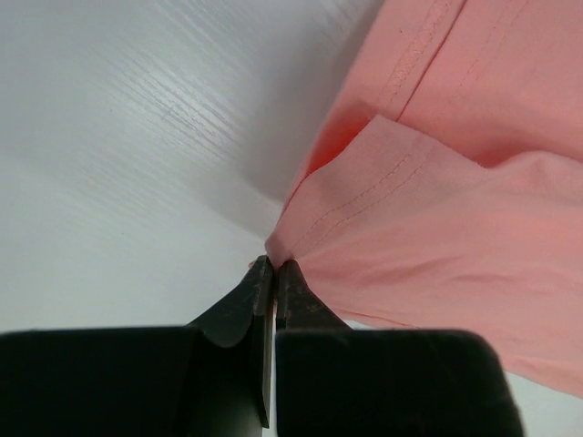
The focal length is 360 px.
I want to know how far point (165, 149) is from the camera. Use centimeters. ~16.8 centimeters
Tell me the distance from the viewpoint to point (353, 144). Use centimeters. ~16.0 centimeters
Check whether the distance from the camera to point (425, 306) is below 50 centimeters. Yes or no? yes
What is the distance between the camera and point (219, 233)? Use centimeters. ~19.4 centimeters
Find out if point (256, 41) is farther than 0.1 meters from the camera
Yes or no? yes
